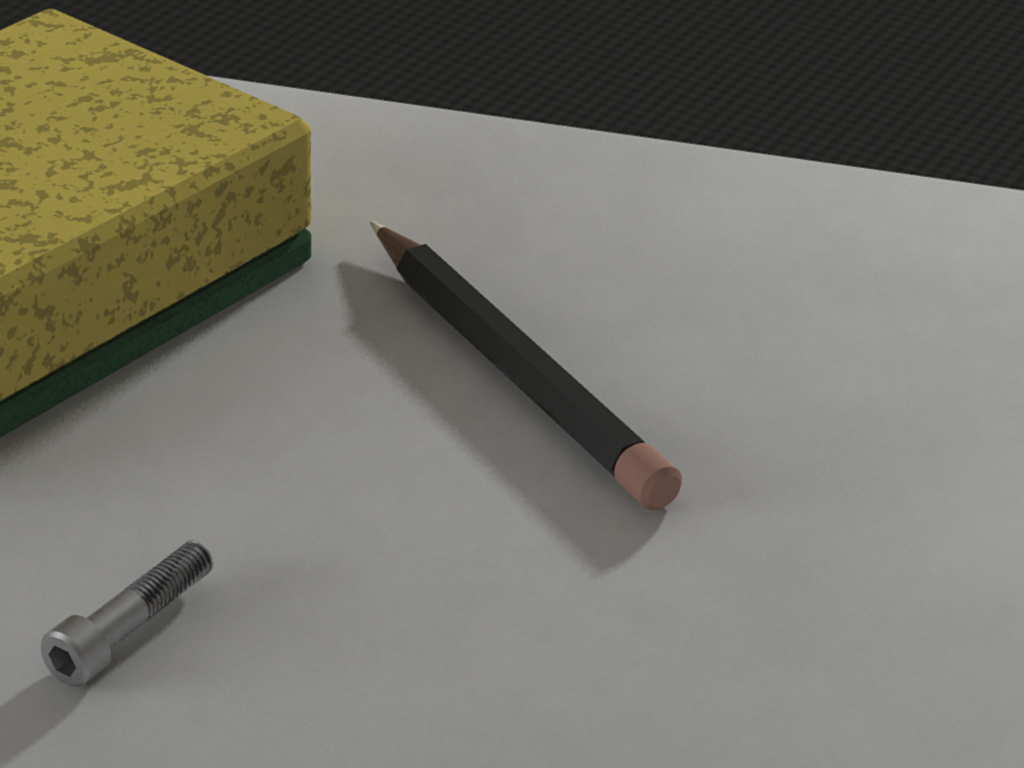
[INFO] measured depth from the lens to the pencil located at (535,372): 52 centimetres
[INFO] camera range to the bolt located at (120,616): 46 centimetres
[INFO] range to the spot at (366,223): 57 centimetres
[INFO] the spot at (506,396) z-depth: 53 centimetres
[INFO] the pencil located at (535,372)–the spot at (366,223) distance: 7 centimetres
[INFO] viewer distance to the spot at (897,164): 245 centimetres
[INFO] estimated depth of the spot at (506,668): 47 centimetres
